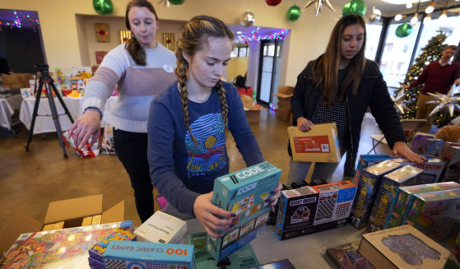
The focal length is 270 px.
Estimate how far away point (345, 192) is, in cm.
118.1
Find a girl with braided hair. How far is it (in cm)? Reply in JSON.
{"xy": [198, 126], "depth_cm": 119.1}
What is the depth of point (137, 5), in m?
1.41
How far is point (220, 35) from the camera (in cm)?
106.5
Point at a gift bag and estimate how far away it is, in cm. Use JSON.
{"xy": [108, 141], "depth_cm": 333.0}
